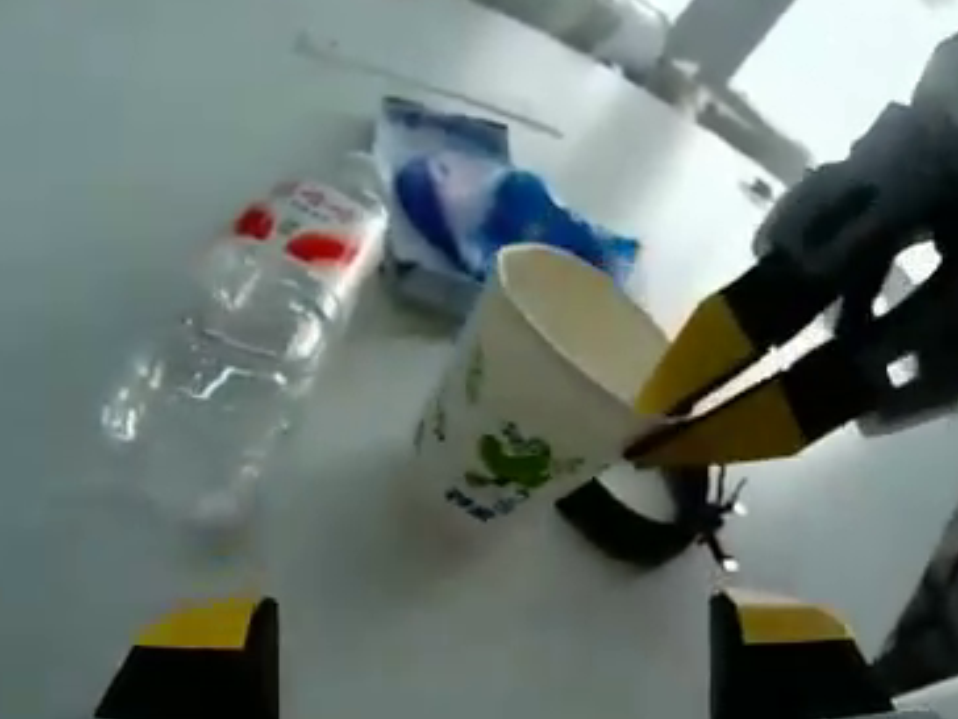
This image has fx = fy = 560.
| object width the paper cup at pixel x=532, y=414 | 53 mm. |
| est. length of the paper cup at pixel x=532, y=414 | 92 mm. |
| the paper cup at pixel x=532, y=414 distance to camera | 143 mm. |
